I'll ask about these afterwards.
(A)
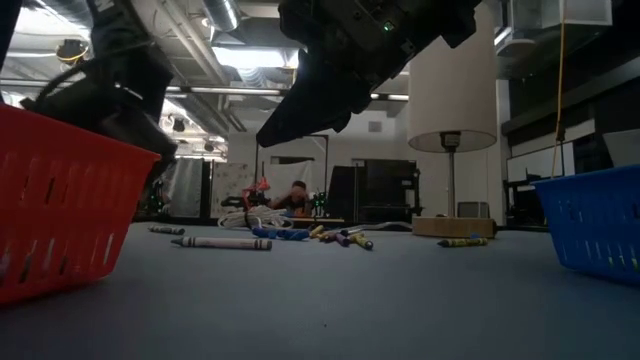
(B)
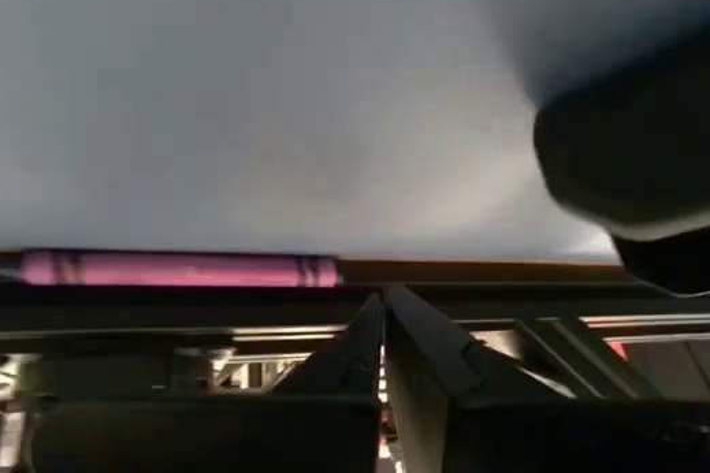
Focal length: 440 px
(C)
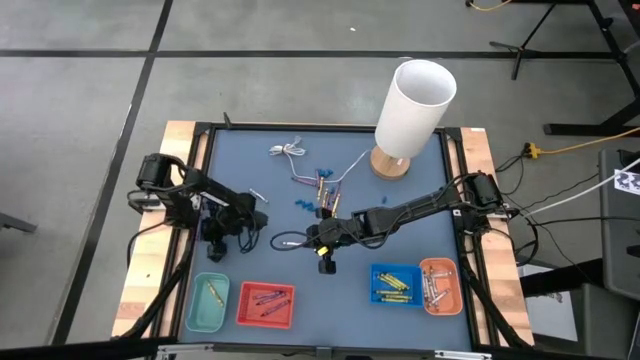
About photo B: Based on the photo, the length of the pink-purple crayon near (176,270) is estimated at 8.0 cm.
